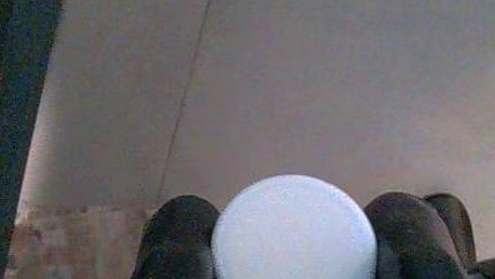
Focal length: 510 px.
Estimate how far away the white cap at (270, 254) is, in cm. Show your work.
True span: about 2.7 cm
Endpoints: (214, 254), (375, 254)
Span in the image = 375 - 214 = 161 px
Distance = focal length * true span / span in the image = 510 * 2.7 / 161 = 8.6 cm
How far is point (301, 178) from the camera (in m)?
0.093
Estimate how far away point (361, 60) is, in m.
0.619
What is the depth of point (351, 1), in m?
0.616
